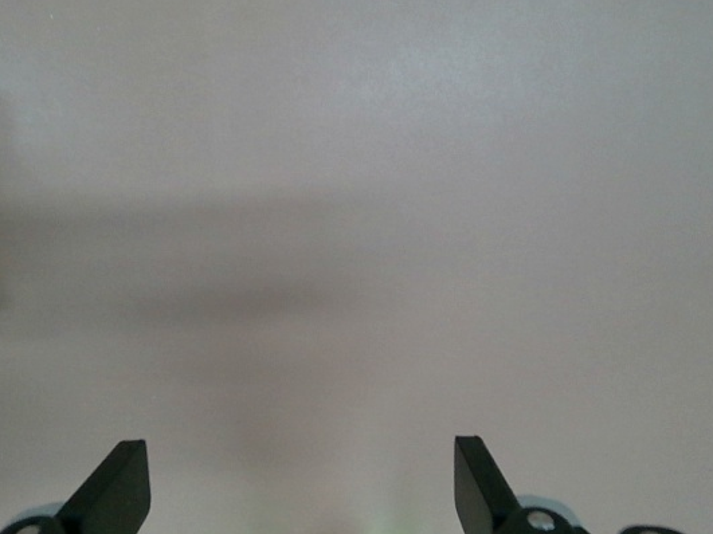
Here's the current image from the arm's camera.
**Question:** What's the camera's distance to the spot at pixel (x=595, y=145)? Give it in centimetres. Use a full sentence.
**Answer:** Relative to the camera, the spot at pixel (x=595, y=145) sits at a depth of 56.2 centimetres.

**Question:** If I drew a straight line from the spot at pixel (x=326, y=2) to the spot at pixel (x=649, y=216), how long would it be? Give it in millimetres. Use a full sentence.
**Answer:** The spot at pixel (x=649, y=216) lies at a distance from the spot at pixel (x=326, y=2) of about 418 millimetres.

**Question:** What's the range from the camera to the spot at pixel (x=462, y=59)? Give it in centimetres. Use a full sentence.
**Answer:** Seen from the camera, the spot at pixel (x=462, y=59) lies at a depth of 53.8 centimetres.

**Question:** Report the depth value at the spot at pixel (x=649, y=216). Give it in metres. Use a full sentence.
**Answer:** The spot at pixel (x=649, y=216) sits 0.582 metres from the camera.

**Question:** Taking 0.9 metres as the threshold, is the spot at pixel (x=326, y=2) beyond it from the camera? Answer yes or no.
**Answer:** no

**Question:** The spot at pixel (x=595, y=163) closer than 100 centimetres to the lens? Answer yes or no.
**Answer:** yes

